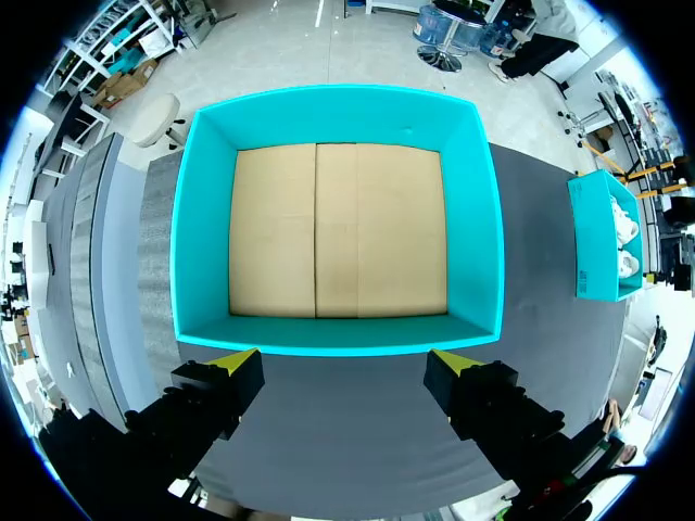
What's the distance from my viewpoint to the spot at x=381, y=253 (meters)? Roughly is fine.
0.34 meters
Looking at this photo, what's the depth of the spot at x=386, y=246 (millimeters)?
342 millimeters
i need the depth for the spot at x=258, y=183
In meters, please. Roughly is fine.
0.34 meters
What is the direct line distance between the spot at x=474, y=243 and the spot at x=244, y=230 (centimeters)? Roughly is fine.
34 centimeters
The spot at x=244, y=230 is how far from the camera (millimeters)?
339 millimeters
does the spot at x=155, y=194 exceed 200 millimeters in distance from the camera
yes
